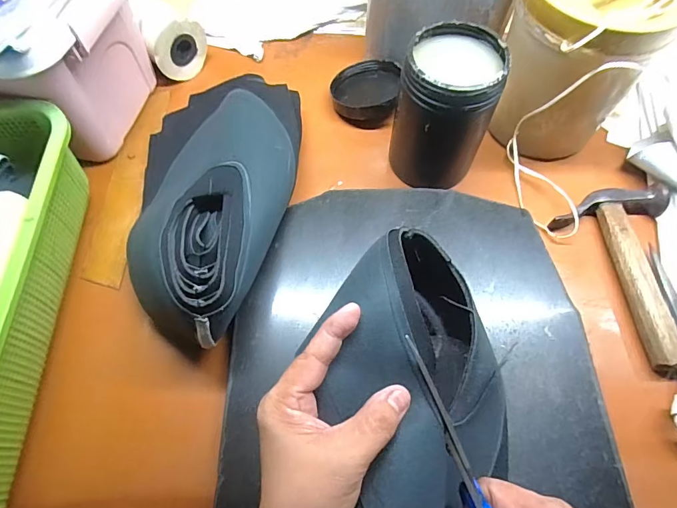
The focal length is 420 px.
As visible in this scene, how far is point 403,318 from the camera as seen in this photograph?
0.862ft

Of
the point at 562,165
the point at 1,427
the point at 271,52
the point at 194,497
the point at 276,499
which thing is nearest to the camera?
the point at 276,499

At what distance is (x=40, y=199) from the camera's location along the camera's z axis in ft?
1.118

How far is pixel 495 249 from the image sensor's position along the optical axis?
1.350ft

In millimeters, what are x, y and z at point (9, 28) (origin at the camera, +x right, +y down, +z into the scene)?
(-249, -171, 314)

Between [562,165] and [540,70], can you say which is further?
[562,165]

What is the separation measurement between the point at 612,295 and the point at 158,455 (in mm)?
447

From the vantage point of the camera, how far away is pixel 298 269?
0.400 metres

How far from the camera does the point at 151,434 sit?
36.8 centimetres

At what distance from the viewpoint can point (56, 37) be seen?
0.348m

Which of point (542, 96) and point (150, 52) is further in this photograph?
point (150, 52)

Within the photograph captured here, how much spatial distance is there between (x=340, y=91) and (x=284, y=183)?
0.614 ft

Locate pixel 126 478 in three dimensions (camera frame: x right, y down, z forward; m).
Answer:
(-0.181, 0.191, 0.355)

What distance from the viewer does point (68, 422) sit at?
14.46 inches

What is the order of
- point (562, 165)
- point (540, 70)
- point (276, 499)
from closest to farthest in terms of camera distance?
point (276, 499) → point (540, 70) → point (562, 165)

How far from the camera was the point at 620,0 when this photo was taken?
1.260ft

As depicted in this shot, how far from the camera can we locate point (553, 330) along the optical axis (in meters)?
0.373

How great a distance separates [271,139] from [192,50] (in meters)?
0.223

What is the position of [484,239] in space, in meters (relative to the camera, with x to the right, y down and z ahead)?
(0.146, -0.015, 0.416)

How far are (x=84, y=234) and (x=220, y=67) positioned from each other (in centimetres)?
27.3

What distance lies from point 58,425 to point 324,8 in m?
0.579

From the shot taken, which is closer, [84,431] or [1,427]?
[1,427]

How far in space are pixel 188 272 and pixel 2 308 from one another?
0.431ft
